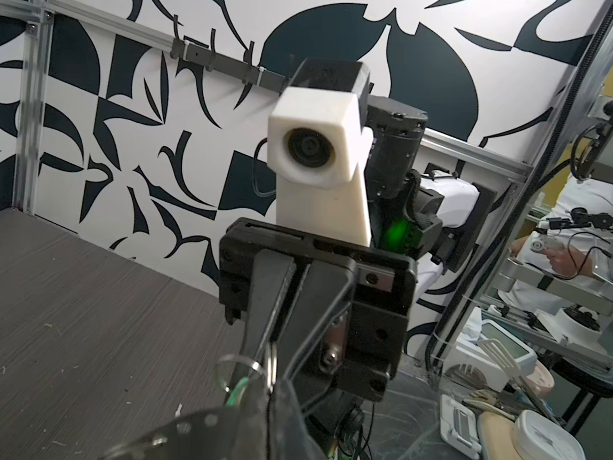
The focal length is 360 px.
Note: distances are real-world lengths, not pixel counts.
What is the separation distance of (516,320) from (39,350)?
1308 millimetres

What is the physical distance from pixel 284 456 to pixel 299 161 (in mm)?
100

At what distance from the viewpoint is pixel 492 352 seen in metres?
0.865

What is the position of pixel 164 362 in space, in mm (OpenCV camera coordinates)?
(-238, 204, 588)

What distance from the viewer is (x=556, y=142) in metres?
0.659

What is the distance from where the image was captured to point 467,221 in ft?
1.589

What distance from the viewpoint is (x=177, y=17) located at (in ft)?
2.174

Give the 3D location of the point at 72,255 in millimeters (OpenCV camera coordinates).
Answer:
(-496, 51, 710)

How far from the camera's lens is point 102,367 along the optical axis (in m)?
0.532

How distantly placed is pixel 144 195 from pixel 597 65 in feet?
2.904

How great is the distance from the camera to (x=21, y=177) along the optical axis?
0.777 meters

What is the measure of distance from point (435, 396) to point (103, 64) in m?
0.946

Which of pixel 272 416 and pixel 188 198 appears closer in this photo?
pixel 272 416

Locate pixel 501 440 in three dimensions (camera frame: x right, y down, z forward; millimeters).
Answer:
(325, 331, 683)

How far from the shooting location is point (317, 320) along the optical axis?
15.1 cm

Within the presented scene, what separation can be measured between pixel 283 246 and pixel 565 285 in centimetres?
76.5

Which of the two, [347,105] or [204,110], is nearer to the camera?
[347,105]

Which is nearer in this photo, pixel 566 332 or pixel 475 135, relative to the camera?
pixel 475 135

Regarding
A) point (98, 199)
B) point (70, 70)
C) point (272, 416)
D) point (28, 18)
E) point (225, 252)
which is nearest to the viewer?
point (272, 416)

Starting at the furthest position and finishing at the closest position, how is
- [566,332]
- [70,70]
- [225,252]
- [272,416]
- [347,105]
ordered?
[566,332] → [70,70] → [225,252] → [347,105] → [272,416]

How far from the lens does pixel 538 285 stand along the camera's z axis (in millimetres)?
754

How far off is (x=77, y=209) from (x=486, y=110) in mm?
916

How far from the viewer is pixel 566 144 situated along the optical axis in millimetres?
660
